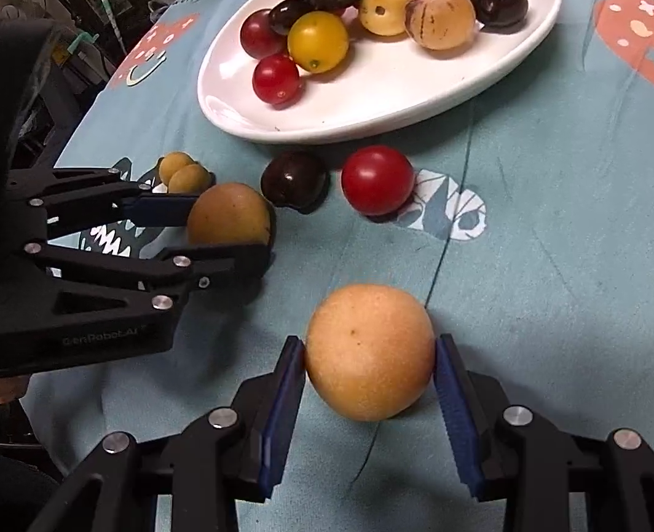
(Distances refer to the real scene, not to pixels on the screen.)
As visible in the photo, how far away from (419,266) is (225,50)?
9.20 inches

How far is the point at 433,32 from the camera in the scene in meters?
0.165

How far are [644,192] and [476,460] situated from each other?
0.446ft

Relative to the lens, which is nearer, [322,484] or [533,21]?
[322,484]

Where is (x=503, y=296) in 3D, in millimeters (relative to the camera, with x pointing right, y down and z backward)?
(66, 12, -132)

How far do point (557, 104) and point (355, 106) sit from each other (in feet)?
0.356

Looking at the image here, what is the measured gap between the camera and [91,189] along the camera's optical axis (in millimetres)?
157

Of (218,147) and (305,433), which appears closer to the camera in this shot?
(305,433)

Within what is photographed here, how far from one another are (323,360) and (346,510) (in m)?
0.068

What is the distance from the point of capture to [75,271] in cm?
11.3

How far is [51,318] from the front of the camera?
89mm

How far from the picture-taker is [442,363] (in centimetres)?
10.4

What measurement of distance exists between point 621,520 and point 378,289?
3.64 inches

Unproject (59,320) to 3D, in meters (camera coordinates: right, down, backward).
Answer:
(-0.079, 0.017, -0.090)

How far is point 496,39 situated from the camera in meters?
0.172

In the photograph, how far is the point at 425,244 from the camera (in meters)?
0.154

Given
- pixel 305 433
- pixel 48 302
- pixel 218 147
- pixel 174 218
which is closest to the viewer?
pixel 48 302

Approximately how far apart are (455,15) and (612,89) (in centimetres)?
9.2

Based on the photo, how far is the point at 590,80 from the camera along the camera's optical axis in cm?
14.4

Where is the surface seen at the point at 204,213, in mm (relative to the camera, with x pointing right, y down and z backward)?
(-59, -24, -173)

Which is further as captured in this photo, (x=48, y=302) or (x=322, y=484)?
(x=322, y=484)

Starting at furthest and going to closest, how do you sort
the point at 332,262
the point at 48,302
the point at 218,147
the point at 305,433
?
the point at 218,147
the point at 332,262
the point at 305,433
the point at 48,302

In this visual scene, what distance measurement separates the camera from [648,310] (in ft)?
0.337
